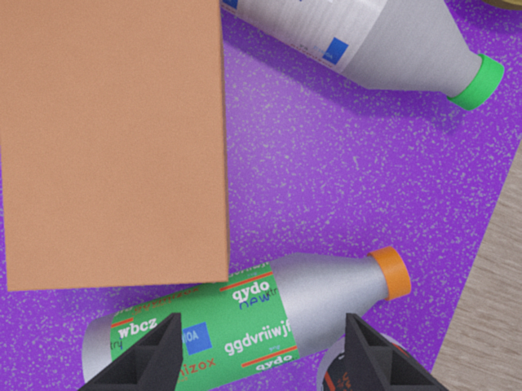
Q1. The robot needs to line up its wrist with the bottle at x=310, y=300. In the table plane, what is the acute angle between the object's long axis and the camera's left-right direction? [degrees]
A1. 18

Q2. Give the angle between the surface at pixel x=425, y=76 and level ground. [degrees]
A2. 58

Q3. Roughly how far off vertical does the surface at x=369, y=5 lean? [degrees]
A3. 74

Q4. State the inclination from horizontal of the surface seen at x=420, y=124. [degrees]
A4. 0

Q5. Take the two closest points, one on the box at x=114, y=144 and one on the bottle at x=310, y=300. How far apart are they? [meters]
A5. 0.009

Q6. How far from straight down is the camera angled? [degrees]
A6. 4

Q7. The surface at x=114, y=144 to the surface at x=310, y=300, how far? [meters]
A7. 0.123

